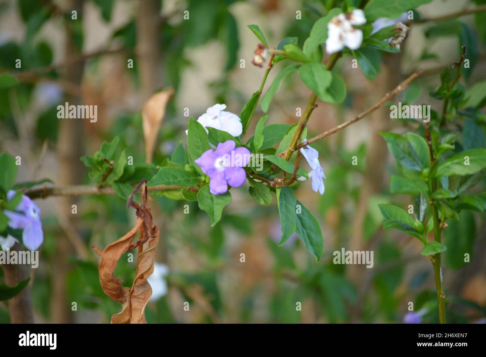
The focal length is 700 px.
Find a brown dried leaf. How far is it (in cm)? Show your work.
Location: (138, 288)
Edge pixels: (128, 323), (158, 229)
Span in pixels = √((158 − 128)² + (323 − 229)²) = 99 px
True span ≈ 6.3 cm
Distance = focal length × true span / span in pixels = 700 × 6.3 / 99 = 44.5 cm
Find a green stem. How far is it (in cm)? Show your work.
Location: (438, 261)
Edge pixels: (433, 179), (442, 322)
Span in pixels = √((442 − 433)² + (322 − 179)²) = 143 px
True span ≈ 9.0 cm
Distance = focal length × true span / span in pixels = 700 × 9.0 / 143 = 44.1 cm
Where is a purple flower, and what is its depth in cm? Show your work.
Location: (26, 221)
Edge pixels: (11, 190), (38, 248)
Span in pixels = √((38 − 11)² + (248 − 190)²) = 64 px
True span ≈ 4.2 cm
Distance = focal length × true span / span in pixels = 700 × 4.2 / 64 = 45.9 cm
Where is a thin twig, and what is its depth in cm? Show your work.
Location: (365, 112)
Edge pixels: (295, 149), (421, 72)
Span in pixels = √((421 − 295)² + (149 − 72)²) = 148 px
True span ≈ 8.3 cm
Distance = focal length × true span / span in pixels = 700 × 8.3 / 148 = 39.3 cm
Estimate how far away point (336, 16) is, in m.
0.402
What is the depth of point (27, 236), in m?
0.462
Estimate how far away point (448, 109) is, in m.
0.517
